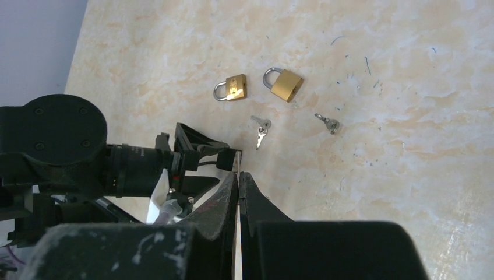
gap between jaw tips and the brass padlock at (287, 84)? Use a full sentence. The brass padlock at (287, 84) is located 9 inches from the end effector's fingertips.
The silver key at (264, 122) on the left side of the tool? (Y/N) N
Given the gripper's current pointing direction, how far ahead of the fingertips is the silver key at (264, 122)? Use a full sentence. Along the gripper's pointing direction, the silver key at (264, 122) lies ahead of the fingertips by 7 inches.
